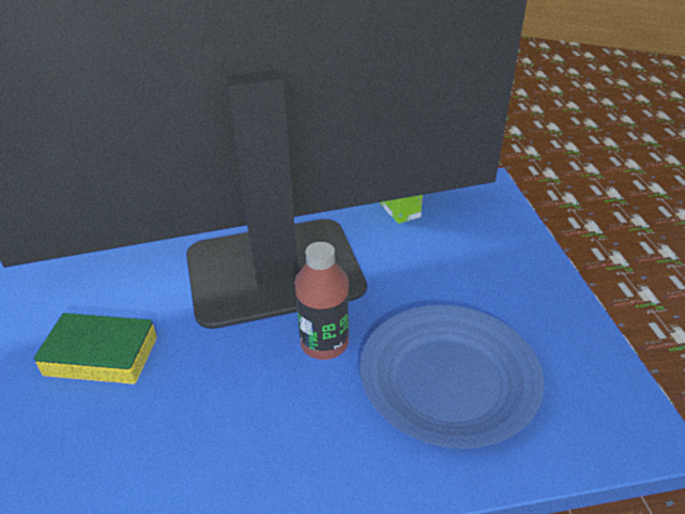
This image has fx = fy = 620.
### What's the range from the camera to the bottle at (322, 303)? Tell me briefly.
The depth is 649 millimeters.

### Of pixel (629, 321) and pixel (389, 171), is the latter farther from the camera?
no

### Quick one: depth of the plate at (452, 376)? Tell me briefly.
Roughly 681 millimeters from the viewpoint.

### which one closer to camera, the sponge at (96, 348) or pixel (565, 205)? Tell me briefly.
The sponge at (96, 348) is the nearer one.

